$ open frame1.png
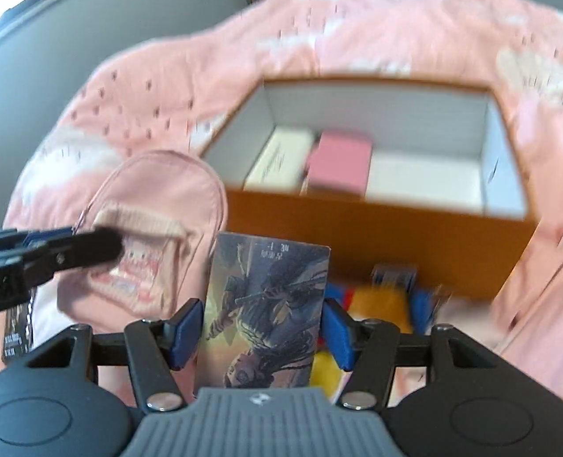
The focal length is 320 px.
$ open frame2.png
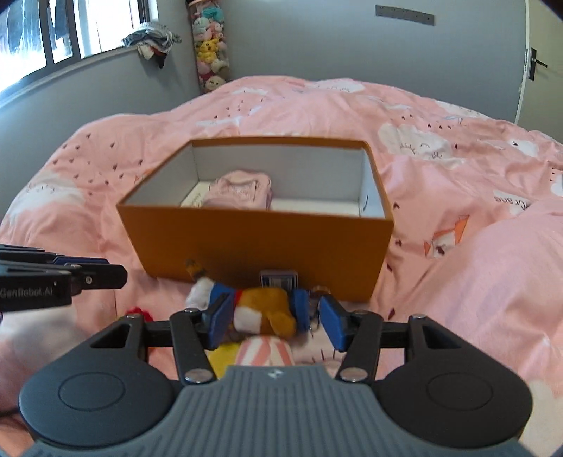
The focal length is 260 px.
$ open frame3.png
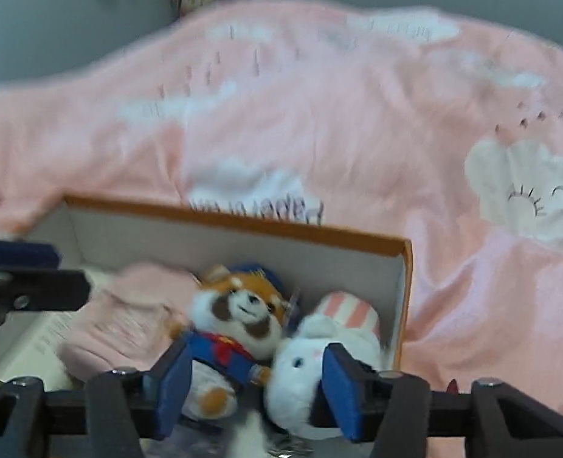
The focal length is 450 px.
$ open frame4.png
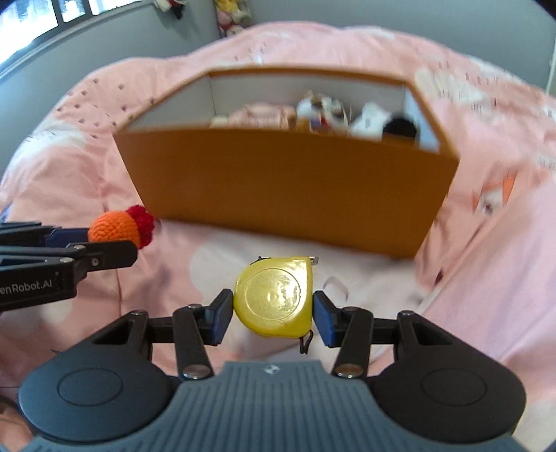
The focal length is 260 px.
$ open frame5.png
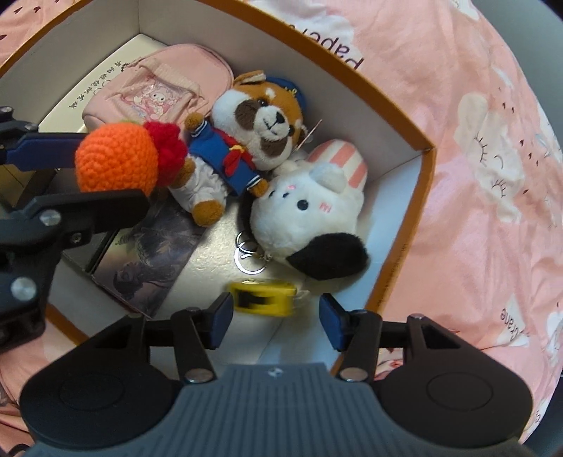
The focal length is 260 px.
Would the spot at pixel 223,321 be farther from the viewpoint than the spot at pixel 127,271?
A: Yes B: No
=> B
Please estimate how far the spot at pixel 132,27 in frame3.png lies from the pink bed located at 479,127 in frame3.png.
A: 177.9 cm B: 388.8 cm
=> A
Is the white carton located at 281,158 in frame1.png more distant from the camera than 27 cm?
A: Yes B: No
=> A
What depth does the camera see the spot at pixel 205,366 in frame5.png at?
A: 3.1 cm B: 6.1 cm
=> B
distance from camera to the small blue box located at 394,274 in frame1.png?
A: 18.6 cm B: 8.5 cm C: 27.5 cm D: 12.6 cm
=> C
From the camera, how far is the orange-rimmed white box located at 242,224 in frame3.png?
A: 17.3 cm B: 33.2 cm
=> B
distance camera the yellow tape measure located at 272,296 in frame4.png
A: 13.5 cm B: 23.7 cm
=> A
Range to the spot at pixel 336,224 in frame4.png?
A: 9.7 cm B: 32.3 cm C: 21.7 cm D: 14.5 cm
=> C
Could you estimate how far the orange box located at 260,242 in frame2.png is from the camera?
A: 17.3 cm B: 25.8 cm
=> B
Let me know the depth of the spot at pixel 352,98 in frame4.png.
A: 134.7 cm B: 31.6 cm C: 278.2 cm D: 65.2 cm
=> B
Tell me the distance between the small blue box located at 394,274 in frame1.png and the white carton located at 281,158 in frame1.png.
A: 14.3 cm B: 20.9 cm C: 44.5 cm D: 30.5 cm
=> B
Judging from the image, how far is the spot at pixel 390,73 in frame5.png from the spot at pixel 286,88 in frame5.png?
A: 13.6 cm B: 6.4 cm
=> A
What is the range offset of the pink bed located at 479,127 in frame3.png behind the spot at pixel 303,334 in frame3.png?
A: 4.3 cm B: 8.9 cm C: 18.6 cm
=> C
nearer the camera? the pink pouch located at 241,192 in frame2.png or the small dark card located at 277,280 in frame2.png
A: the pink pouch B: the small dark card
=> B
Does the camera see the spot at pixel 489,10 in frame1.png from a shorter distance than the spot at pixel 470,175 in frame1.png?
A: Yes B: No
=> B
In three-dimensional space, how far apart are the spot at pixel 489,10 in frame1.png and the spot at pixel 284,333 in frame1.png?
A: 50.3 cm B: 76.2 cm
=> B
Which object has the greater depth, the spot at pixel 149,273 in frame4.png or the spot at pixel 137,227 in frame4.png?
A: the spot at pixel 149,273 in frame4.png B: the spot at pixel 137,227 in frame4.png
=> A
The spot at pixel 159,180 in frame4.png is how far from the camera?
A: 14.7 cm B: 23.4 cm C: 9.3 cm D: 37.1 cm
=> B
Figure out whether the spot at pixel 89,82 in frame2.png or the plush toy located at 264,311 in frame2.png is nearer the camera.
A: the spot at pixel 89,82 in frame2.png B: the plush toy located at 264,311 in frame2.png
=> B
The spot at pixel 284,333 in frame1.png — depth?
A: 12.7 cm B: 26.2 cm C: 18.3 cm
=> A
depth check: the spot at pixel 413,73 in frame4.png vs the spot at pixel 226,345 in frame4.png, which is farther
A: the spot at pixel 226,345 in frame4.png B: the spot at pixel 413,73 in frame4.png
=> B
